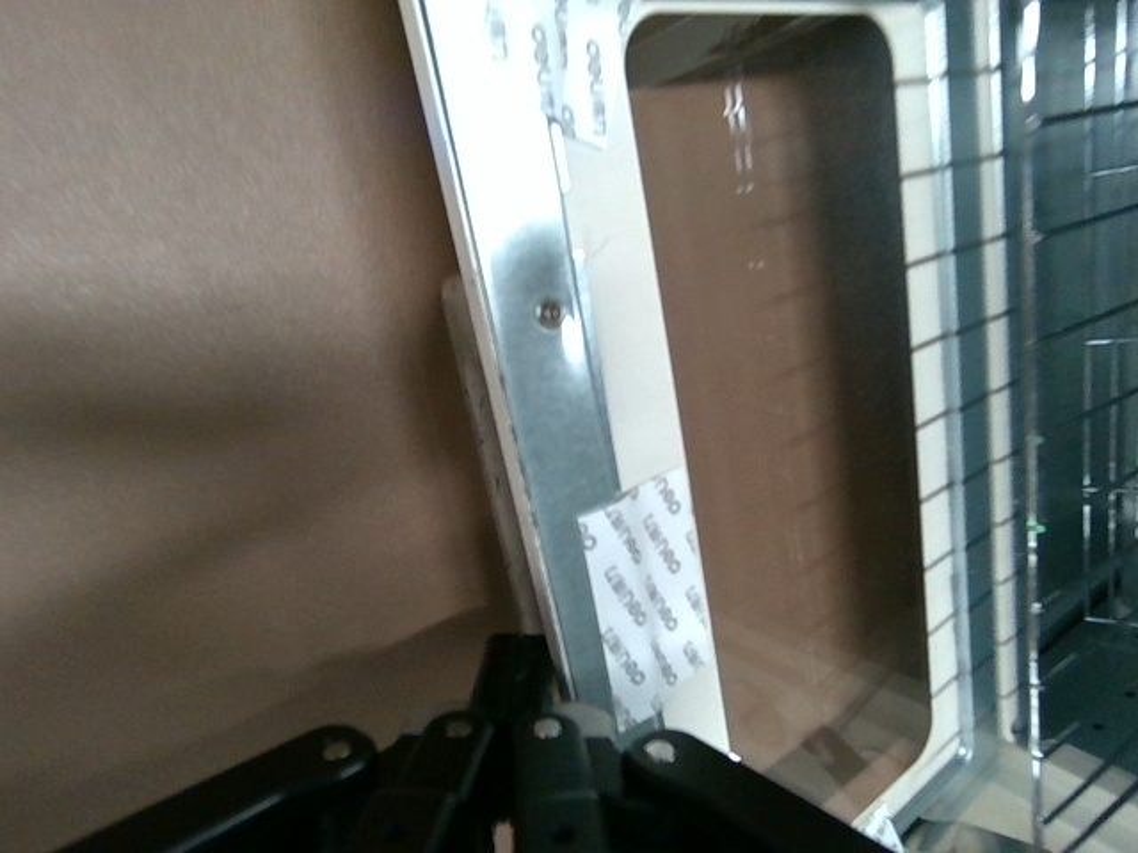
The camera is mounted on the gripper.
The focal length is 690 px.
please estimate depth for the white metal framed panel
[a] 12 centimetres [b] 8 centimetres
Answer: [a] 12 centimetres
